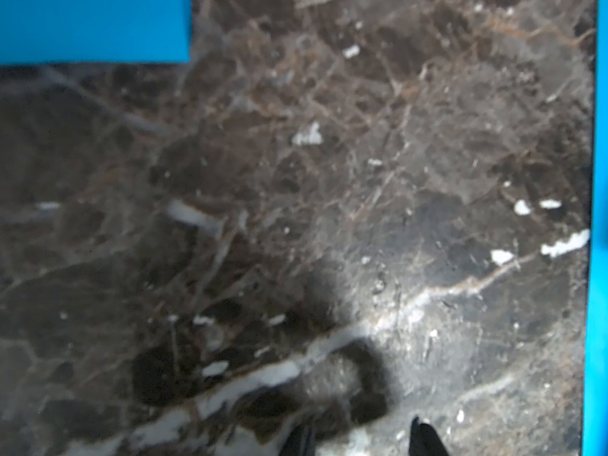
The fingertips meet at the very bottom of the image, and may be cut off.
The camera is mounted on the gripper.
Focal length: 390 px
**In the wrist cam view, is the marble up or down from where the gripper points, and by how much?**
Up by 0.046 metres

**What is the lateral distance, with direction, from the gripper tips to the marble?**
Left by 0.044 metres

